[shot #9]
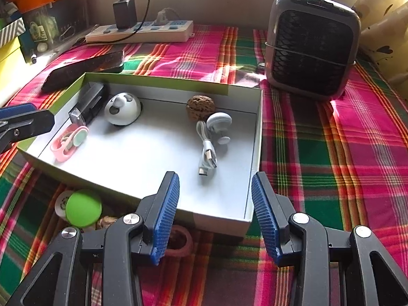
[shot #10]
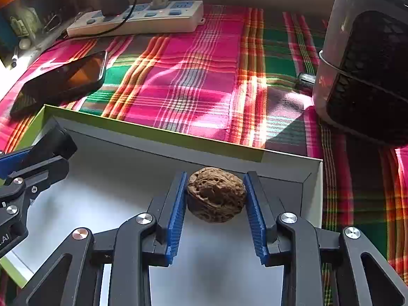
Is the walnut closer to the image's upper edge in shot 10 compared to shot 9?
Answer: no
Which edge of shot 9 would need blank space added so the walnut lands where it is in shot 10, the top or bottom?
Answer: top
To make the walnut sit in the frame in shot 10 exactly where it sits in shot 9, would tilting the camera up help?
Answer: no
